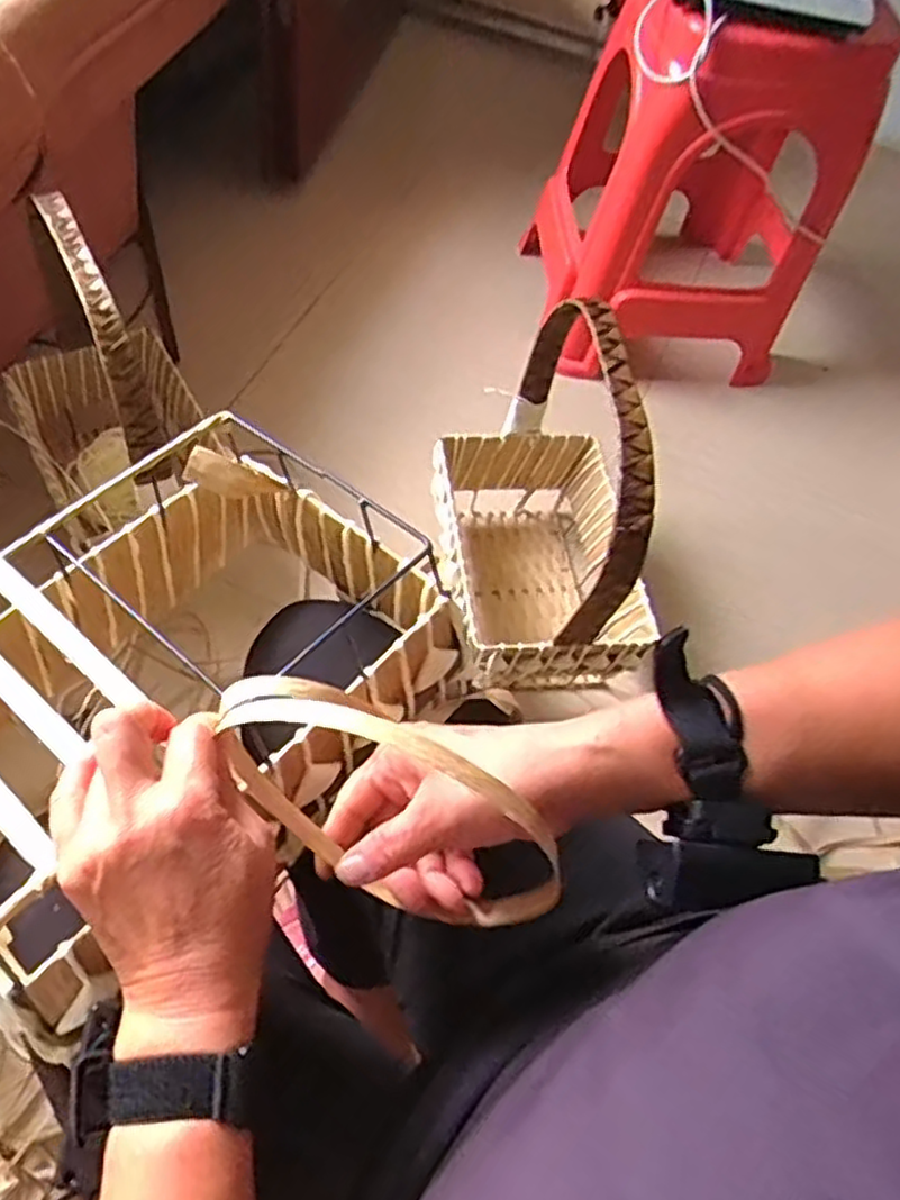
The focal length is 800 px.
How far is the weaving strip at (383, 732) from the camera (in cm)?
37.5
